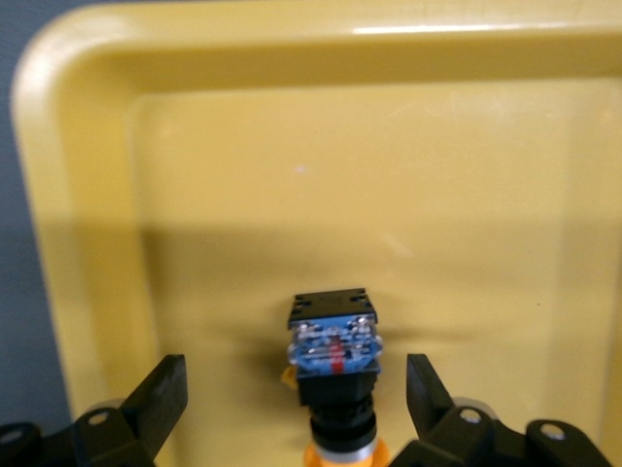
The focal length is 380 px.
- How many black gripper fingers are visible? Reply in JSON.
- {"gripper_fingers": 2}
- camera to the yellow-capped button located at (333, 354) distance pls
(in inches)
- That's 5.7in.
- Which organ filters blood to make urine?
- The kidneys filter blood to make urine.
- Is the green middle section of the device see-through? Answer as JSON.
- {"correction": "The middle section is blue, not green", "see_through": true}
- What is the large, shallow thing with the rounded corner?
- It is a yellow plastic tray.
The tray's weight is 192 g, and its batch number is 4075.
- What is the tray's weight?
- The tray weighs 192 g.
